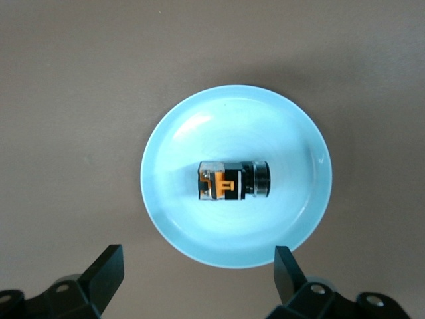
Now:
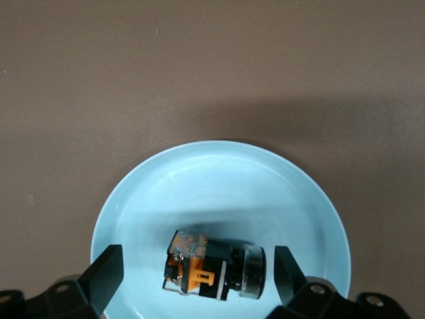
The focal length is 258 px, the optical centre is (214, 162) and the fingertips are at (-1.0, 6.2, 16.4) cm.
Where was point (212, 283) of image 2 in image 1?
[233, 188]
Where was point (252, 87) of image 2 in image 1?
[239, 42]
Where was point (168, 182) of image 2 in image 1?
[188, 127]
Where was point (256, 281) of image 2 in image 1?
[264, 182]
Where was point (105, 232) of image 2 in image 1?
[148, 173]
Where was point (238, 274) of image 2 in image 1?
[250, 180]
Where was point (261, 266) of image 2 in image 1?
[266, 173]
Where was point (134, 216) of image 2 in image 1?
[167, 158]
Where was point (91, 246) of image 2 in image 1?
[141, 184]
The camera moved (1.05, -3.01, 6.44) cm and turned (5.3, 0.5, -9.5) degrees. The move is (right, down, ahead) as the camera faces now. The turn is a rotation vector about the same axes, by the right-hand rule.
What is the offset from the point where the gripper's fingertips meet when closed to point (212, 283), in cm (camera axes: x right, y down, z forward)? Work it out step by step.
In image 1: (233, 188)
Lens distortion: small
With the camera's turn undone = (233, 188) rotated by (-5.3, -0.5, 9.5) degrees = (224, 215)
Disparity in y = 215 - 283 = -68 px
Pixels from centre = 215 - 162 = 53 px
Depth = (focal length · move down - pixels from centre · move ahead) / disparity = (258 · (-3.01) - 53 · 6.44) / (-68) = (-776.58 - 341.32) / (-68) = -1117.9 / (-68) = 16.4 cm
Right of the camera = (x - centre x) · depth / focal length = (212 - 214) · 16.4 / 258 = -0.1 cm
Down from the camera = (y - centre y) · depth / focal length = (283 - 162) · 16.4 / 258 = 7.7 cm
Offset = (right, down, depth) - fingertips = (-0.1, 7.7, 16.4) - (-1.0, 6.2, 16.4) = (0.9, 1.5, 0.0) cm
Between the fingers? maybe
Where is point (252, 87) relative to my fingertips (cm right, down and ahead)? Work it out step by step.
In image 1: (239, 42)
Lens distortion: small
With the camera's turn undone = (239, 42) rotated by (-5.3, -0.5, 9.5) degrees = (253, 75)
Disparity in y = 75 - 87 = -12 px
Pixels from centre = 75 - 162 = -87 px
Depth = (focal length · move down - pixels from centre · move ahead) / disparity = (258 · (-3.01) - (-87) · 6.44) / (-12) = (-776.58 - (-560.28)) / (-12) = -216.3 / (-12) = 18.0 cm
Right of the camera = (x - centre x) · depth / focal length = (252 - 214) · 18.0 / 258 = 2.7 cm
Down from the camera = (y - centre y) · depth / focal length = (87 - 162) · 18.0 / 258 = -5.2 cm
Offset = (right, down, depth) - fingertips = (2.7, -5.2, 18.0) - (-1.0, 6.2, 16.4) = (3.7, -11.4, 1.6) cm
Between the fingers? no
